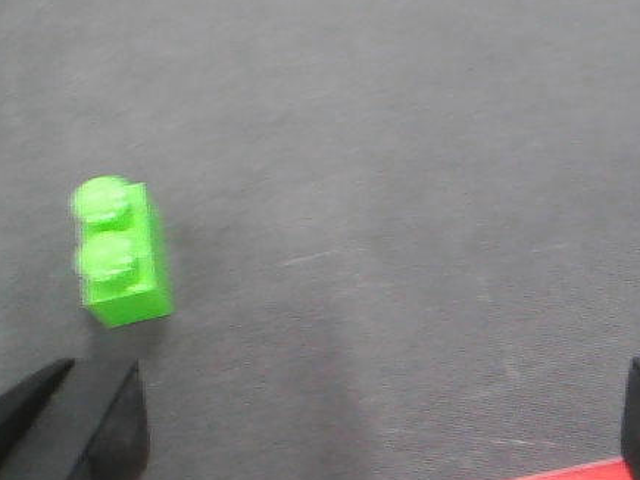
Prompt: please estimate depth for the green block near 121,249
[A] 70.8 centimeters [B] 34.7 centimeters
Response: B

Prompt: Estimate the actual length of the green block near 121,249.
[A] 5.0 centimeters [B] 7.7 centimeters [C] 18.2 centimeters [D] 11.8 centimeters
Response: B

